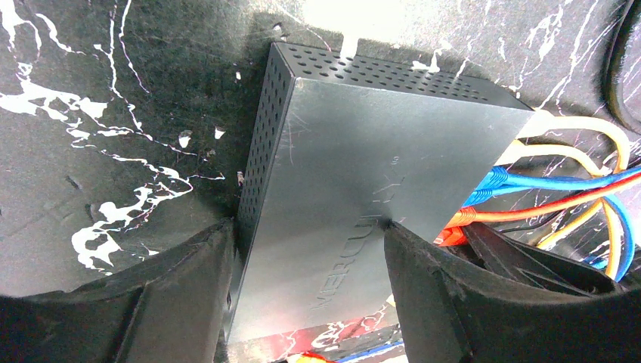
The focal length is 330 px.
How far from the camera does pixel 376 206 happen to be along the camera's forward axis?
13.3cm

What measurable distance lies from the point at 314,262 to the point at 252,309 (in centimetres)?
4.1

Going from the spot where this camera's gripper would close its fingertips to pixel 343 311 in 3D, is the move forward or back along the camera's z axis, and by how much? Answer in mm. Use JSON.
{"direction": "forward", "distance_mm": 46}

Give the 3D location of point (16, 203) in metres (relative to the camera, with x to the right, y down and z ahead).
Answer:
(-0.102, 0.007, 0.110)

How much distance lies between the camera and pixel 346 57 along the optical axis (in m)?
0.108

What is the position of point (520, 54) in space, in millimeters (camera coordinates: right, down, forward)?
(86, -54, 135)

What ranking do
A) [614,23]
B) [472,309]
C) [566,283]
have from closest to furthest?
[472,309] < [614,23] < [566,283]

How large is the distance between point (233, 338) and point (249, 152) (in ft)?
0.352

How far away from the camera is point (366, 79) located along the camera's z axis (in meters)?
0.097

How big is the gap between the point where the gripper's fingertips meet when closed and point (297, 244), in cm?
1.8

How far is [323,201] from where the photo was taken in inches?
4.74

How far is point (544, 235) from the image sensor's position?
290mm

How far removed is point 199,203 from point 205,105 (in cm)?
4.7

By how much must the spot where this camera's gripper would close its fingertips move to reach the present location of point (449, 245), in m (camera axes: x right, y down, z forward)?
(0.086, 0.020, 0.052)

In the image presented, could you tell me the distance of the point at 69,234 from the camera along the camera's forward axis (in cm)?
12.7

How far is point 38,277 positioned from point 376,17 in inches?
6.64

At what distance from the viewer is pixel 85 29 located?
3.27 inches

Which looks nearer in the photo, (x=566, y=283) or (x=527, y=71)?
(x=527, y=71)

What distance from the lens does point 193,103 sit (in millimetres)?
106

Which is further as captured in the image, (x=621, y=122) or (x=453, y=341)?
(x=621, y=122)

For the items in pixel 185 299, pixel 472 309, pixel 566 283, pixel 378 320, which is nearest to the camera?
pixel 472 309

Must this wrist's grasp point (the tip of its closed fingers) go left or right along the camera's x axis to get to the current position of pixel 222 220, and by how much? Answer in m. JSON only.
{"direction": "left", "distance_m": 0.037}

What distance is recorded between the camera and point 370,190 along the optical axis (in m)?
0.125

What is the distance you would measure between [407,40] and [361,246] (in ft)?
0.288

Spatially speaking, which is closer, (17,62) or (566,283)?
(17,62)

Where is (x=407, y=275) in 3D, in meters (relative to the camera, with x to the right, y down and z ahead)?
(0.032, 0.031, 0.112)

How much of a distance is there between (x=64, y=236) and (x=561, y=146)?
0.824 ft
